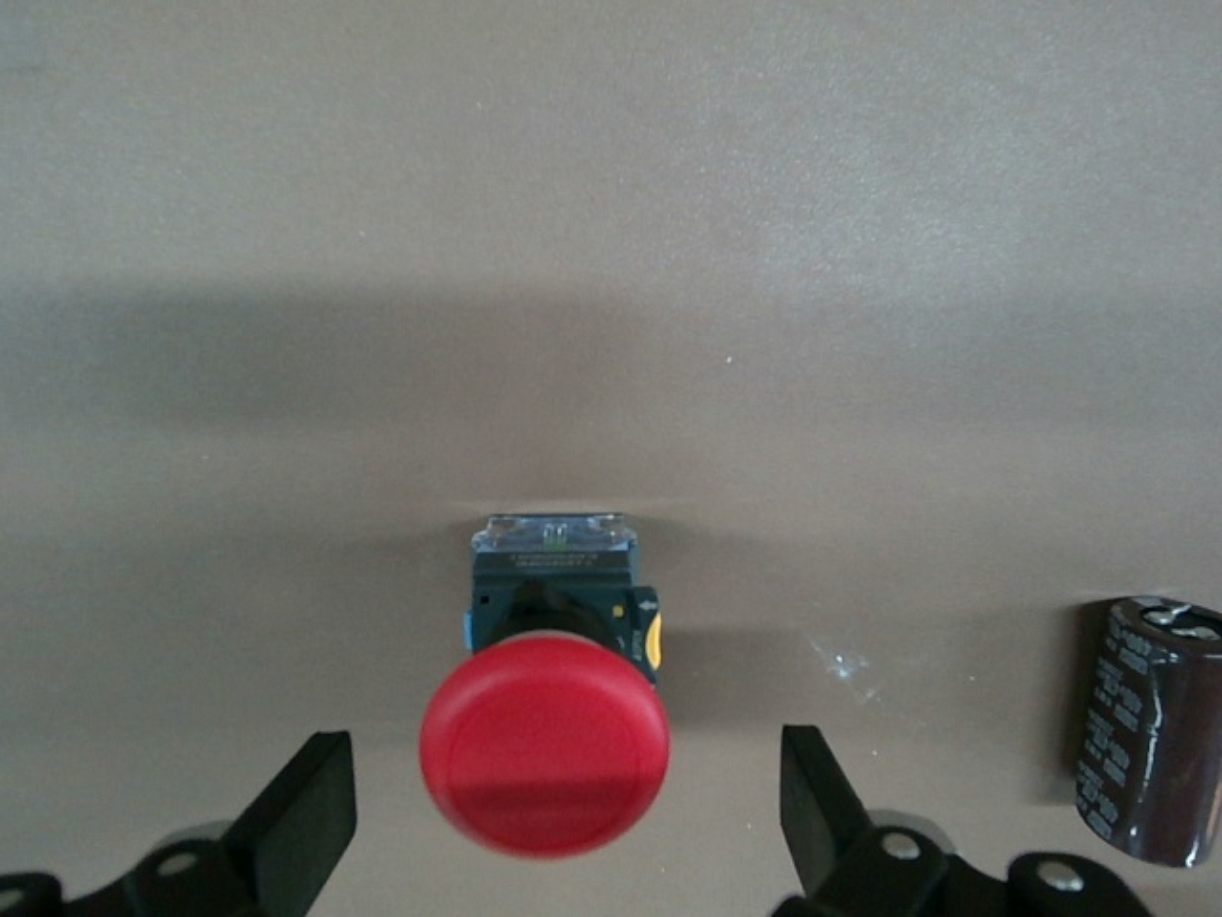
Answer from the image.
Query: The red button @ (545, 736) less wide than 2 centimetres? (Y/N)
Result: N.
